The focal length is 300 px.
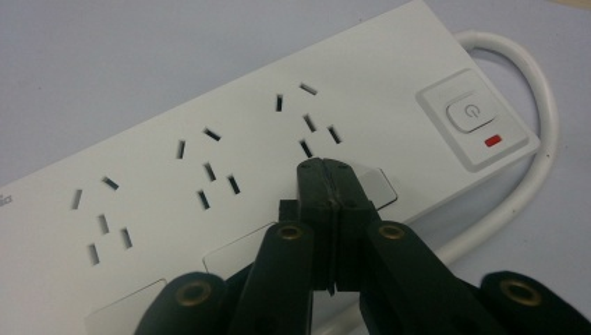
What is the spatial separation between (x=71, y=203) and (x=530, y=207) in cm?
19.1

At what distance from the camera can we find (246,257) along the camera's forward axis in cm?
10.6

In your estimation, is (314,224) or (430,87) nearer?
(314,224)

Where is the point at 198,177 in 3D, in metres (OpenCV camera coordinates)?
(-0.037, 0.004, 0.117)

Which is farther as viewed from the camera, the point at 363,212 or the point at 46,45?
the point at 46,45

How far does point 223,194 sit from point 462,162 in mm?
91

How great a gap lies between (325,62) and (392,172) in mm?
55

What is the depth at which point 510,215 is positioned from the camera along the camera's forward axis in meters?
0.123

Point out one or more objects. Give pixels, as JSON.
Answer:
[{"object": "white cable", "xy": [548, 123]}]

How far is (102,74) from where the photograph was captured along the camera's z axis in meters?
0.165

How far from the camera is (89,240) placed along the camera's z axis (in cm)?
11.2

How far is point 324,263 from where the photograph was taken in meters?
0.079

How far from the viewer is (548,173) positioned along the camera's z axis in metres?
0.130

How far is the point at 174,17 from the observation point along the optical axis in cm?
17.5

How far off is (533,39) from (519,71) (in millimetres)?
23

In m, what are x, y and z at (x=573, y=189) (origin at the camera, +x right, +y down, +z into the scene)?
(0.124, 0.010, 0.134)

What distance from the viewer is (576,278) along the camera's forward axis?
0.405 ft

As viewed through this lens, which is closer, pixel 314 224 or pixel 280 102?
pixel 314 224
